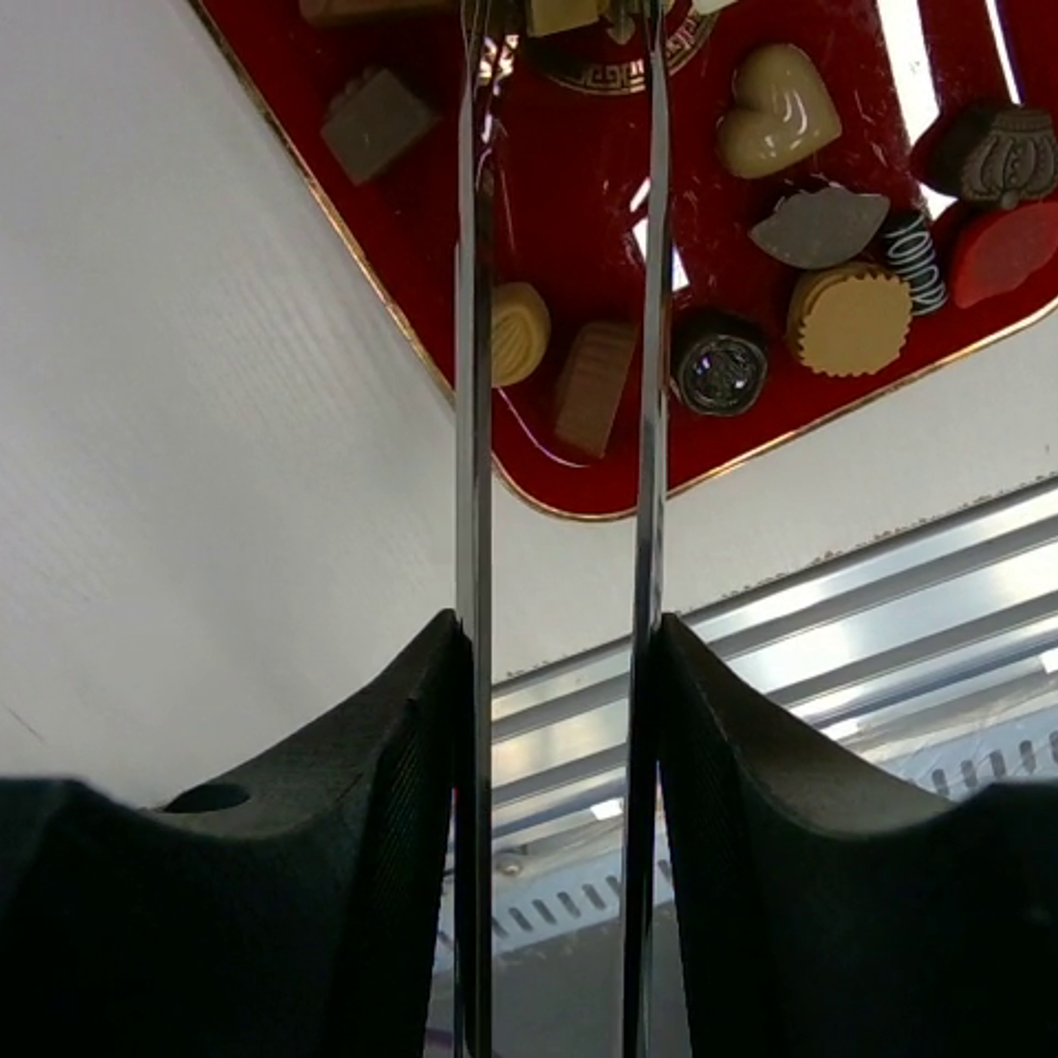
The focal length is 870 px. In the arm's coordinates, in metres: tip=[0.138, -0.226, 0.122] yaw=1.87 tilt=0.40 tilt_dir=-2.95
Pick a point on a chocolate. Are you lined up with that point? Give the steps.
Chocolate: pixel (997, 159)
Where the gripper would land: (543, 433)
Offset right in the picture ≈ 0.106 m
Offset up in the picture ≈ 0.070 m
Picture right, in the arm's axes = (cos(yaw), sin(yaw)) = (cos(1.87), sin(1.87)) = (-0.295, 0.956)
Picture up, in the arm's axes = (-sin(yaw), cos(yaw)) = (-0.956, -0.295)
Move = offset right × picture right + offset up × picture up = 0.106 × (-0.295, 0.956) + 0.070 × (-0.956, -0.295) = (-0.098, 0.081) m
Goal = tip + move = (0.138, -0.226) + (-0.098, 0.081) = (0.040, -0.145) m
Length of the move = √((-0.098)² + 0.081²) = 0.127 m
Lined up (within 0.02 m)? 0.127 ≥ 0.02, so no
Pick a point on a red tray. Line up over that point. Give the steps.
Red tray: pixel (904, 65)
Where the gripper would land: (543, 433)
Offset right in the picture ≈ 0.087 m
Offset up in the picture ≈ 0.089 m
Picture right, in the arm's axes = (cos(yaw), sin(yaw)) = (cos(1.87), sin(1.87)) = (-0.295, 0.956)
Picture up, in the arm's axes = (-sin(yaw), cos(yaw)) = (-0.956, -0.295)
Move = offset right × picture right + offset up × picture up = 0.087 × (-0.295, 0.956) + 0.089 × (-0.956, -0.295) = (-0.111, 0.057) m
Goal = tip + move = (0.138, -0.226) + (-0.111, 0.057) = (0.027, -0.169) m
Length of the move = √((-0.111)² + 0.057²) = 0.125 m
Already lined up (within 0.02 m)? 0.125 ≥ 0.02, so no
